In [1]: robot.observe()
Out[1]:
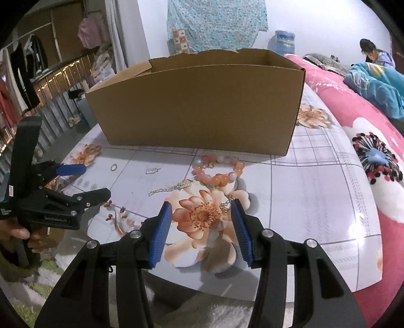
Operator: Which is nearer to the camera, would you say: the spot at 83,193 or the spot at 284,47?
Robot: The spot at 83,193 is closer to the camera.
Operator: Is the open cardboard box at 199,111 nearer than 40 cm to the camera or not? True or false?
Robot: true
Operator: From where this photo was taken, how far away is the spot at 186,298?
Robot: 9.3 cm or so.
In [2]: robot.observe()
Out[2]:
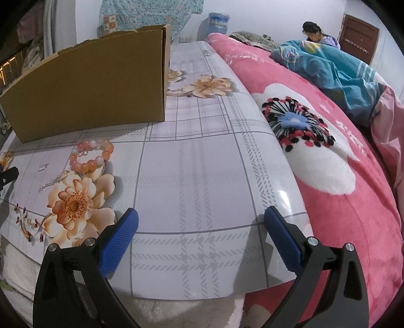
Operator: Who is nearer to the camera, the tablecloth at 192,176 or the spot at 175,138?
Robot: The tablecloth at 192,176 sits closer.
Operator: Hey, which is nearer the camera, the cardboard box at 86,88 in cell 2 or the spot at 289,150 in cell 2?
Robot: The cardboard box at 86,88 in cell 2 is closest.
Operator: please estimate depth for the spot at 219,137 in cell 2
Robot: 16.2 cm, roughly.
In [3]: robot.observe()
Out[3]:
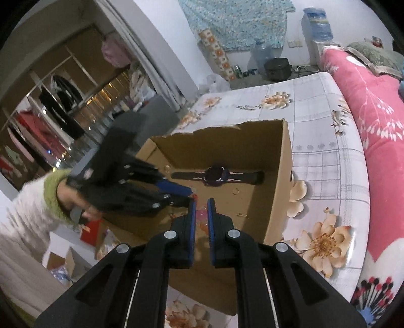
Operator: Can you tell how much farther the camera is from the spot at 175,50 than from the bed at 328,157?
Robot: I'd say 116.5 cm.
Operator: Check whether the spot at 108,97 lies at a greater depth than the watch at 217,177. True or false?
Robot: true
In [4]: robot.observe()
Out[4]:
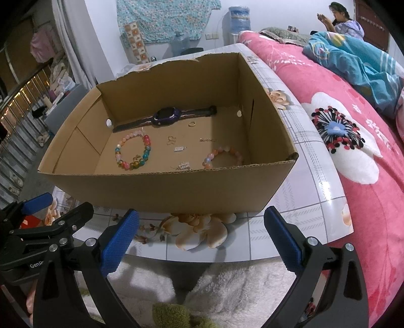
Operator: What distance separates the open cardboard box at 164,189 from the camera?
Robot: Close to 11.8 cm.
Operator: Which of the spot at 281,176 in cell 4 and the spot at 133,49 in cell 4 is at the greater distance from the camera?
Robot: Looks like the spot at 133,49 in cell 4.
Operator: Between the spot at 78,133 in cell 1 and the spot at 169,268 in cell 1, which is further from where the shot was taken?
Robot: The spot at 78,133 in cell 1, I'd say.
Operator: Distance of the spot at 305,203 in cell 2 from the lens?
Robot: 12.6 cm, roughly.
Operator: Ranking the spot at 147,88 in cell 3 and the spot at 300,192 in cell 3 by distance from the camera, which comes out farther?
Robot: The spot at 147,88 in cell 3 is further away.
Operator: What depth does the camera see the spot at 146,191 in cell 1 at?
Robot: It's 17.7 cm away.
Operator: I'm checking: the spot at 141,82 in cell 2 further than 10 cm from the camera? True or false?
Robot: true
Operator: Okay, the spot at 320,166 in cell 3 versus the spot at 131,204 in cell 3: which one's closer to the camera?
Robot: It looks like the spot at 131,204 in cell 3 is nearer.
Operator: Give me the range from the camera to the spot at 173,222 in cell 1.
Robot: Roughly 14.5 cm from the viewpoint.
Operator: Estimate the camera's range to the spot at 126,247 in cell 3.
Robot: About 6.3 cm from the camera.
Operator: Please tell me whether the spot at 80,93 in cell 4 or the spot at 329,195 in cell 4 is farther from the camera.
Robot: The spot at 80,93 in cell 4 lies farther out.
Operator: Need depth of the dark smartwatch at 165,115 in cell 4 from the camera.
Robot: Approximately 28.2 cm.
